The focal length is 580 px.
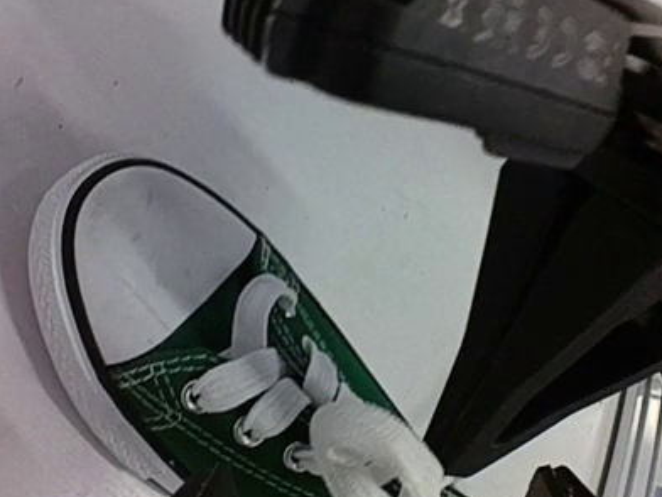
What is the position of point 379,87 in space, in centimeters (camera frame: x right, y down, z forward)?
(0.5, -1.6, 5.6)

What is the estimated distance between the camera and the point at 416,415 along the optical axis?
10.11 inches

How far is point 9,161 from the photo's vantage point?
0.181 m

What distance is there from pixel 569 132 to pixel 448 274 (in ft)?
0.784

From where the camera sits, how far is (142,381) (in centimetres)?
15.0

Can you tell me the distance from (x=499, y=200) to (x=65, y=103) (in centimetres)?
16.5

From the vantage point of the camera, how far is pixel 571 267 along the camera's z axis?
4.00 inches

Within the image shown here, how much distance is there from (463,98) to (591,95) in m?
0.021

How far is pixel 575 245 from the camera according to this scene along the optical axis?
0.331ft

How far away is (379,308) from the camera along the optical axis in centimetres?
26.6

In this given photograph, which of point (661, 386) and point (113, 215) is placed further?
point (661, 386)

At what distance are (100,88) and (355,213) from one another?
0.132 meters

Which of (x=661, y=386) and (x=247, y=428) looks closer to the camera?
(x=247, y=428)

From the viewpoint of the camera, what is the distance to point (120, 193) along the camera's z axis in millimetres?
161

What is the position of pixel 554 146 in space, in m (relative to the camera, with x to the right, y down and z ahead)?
(0.030, -0.013, 0.071)

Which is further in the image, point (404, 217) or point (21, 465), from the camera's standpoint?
point (404, 217)

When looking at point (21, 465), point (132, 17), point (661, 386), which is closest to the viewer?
point (21, 465)

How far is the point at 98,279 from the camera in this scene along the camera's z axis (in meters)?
0.151

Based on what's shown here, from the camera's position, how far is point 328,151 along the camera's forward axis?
0.280m

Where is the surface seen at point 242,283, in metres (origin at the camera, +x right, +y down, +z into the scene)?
(-0.028, 0.011, 0.178)

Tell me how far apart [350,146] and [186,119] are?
9.2cm

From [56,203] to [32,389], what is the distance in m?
0.060

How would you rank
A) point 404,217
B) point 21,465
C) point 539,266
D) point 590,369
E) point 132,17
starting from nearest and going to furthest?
1. point 539,266
2. point 590,369
3. point 21,465
4. point 132,17
5. point 404,217
